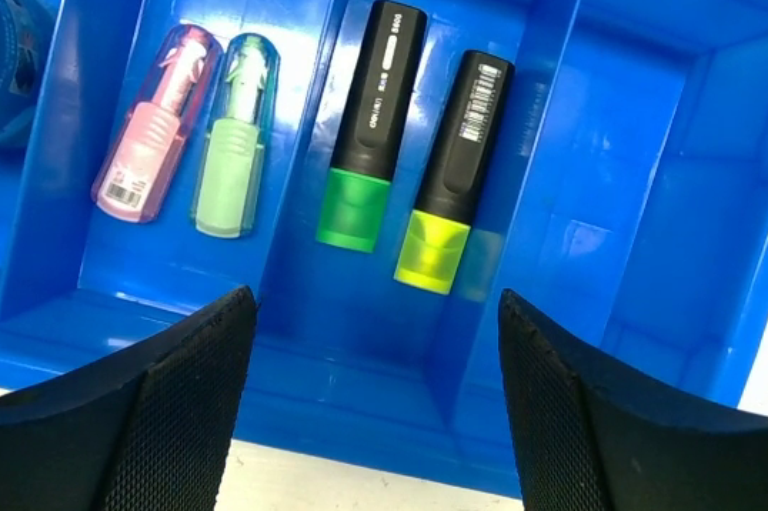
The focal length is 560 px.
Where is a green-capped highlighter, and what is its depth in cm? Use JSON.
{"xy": [224, 201], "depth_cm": 23.2}
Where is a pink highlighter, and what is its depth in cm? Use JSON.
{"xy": [136, 173], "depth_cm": 22.7}
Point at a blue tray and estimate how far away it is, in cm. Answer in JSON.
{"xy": [681, 53], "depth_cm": 25.5}
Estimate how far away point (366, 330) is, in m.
0.26
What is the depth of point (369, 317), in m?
0.26
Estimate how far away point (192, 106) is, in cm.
23.2
